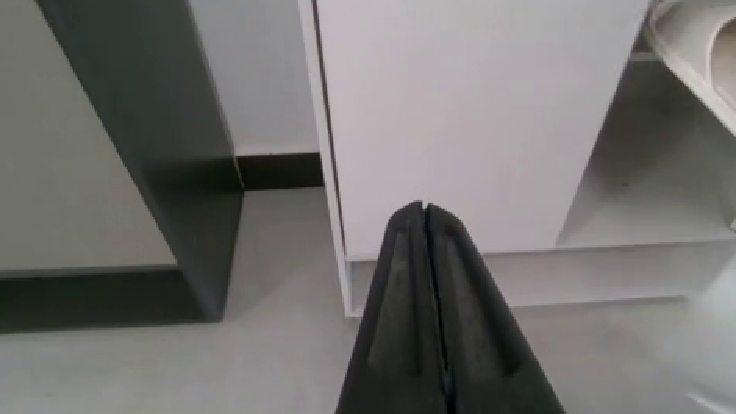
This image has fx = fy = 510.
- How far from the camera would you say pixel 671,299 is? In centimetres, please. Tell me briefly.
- The range from the camera to pixel 671,299 is 79.4cm.
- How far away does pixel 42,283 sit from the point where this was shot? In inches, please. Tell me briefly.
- Pixel 42,283 appears at a camera distance of 32.1in.
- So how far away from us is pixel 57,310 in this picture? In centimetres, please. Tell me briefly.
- Seen from the camera, pixel 57,310 lies at a depth of 79.5cm.
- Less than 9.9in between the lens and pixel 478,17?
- no
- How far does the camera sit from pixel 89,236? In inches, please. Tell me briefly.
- The z-distance from the camera to pixel 89,236 is 25.2in.
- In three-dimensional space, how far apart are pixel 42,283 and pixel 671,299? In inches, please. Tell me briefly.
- Measured point to point, pixel 42,283 and pixel 671,299 are 39.6in apart.
